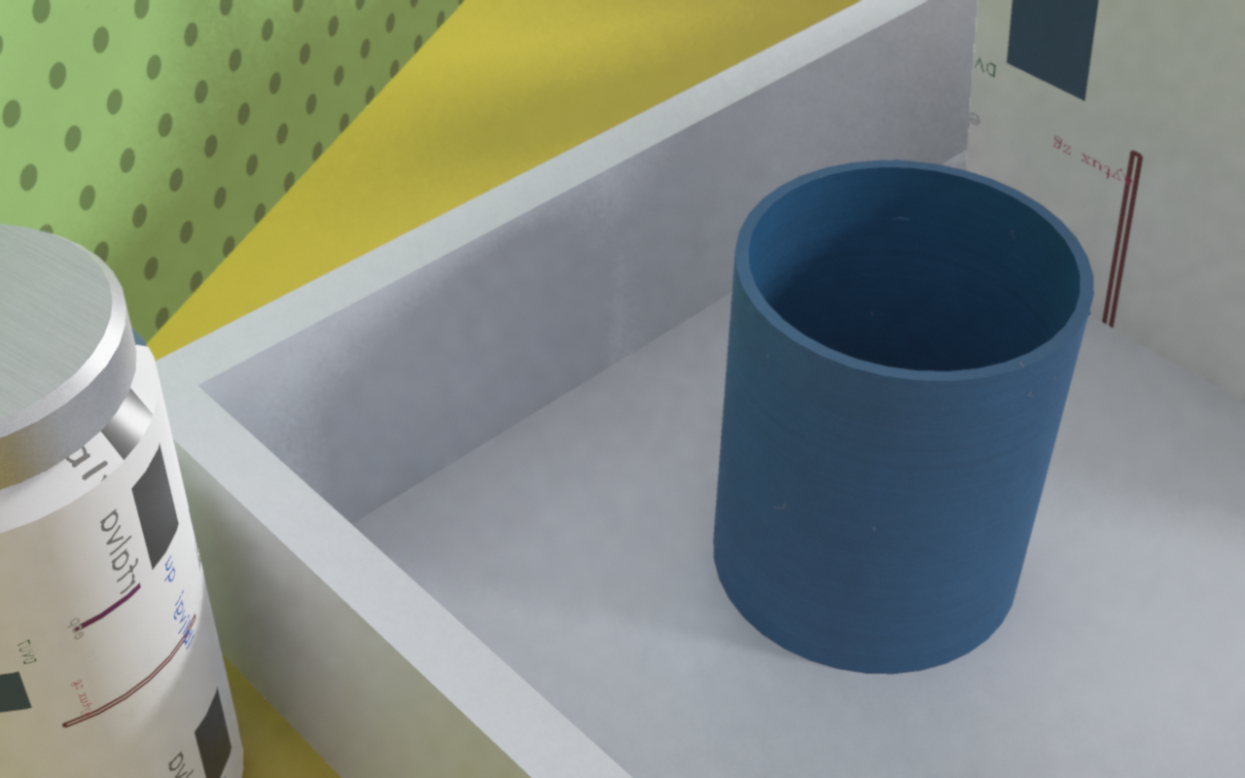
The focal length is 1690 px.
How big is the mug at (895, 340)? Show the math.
Real span ≈ 12.6 cm
Edge pixels: (812, 661), (942, 165)
Apparent span = √((942 - 812)² + (661 - 165)²) = 513 px
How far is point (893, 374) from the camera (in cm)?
35.3
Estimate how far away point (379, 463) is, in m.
0.45
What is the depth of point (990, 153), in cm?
51.3
